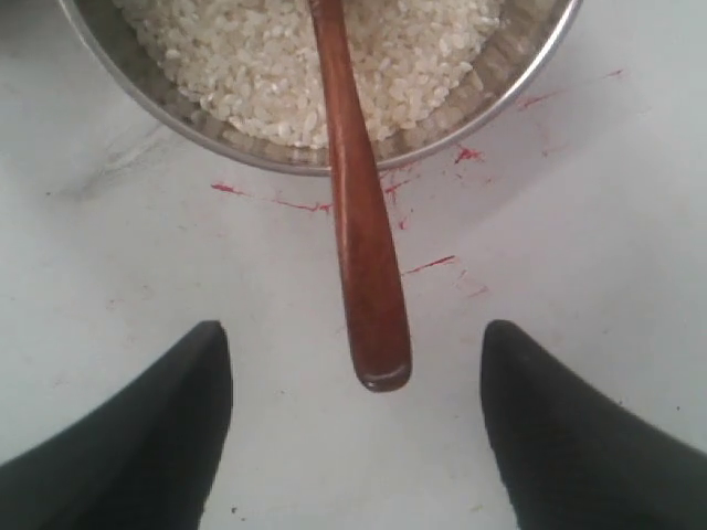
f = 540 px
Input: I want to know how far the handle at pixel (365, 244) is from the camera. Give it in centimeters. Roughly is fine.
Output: About 14 centimeters.
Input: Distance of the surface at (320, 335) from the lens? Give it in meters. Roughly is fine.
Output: About 0.22 meters.
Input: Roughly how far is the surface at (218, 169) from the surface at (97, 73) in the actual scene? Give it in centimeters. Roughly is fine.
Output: About 6 centimeters.
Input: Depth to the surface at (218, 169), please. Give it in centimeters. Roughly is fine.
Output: About 21 centimeters.
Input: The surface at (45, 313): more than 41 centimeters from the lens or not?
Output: No.
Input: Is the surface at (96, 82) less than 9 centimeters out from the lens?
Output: No.
